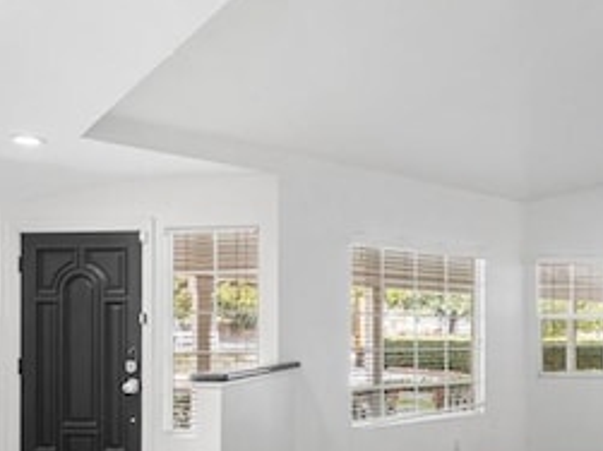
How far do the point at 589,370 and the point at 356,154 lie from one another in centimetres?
317

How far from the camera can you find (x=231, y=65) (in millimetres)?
3759

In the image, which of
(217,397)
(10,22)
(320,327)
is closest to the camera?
(10,22)

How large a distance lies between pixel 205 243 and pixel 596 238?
12.0ft

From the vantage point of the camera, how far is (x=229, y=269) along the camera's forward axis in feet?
16.3

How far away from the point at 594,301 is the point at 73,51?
4.98 meters

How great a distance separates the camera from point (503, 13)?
3455mm

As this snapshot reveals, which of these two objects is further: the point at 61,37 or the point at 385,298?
the point at 385,298

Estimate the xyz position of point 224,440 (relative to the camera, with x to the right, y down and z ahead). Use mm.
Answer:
(-387, 1129, 3340)

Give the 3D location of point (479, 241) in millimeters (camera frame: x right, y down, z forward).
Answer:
(1663, 155, 5859)

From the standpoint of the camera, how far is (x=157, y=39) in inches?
113

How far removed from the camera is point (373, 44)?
3.59 meters

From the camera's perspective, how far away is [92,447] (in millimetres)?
4989

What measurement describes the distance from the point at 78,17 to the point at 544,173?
4.08 meters

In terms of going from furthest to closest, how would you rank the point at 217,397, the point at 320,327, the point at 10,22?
the point at 320,327, the point at 217,397, the point at 10,22

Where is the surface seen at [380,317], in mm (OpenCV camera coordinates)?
(673, 776, 5256)

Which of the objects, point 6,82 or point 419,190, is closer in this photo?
point 6,82

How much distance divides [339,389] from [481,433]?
5.45 feet

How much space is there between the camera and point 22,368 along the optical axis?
17.1 ft

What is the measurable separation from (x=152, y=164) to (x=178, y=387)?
1635mm

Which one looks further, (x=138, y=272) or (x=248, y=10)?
(x=138, y=272)

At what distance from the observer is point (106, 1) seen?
2586mm

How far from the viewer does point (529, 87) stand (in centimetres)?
420
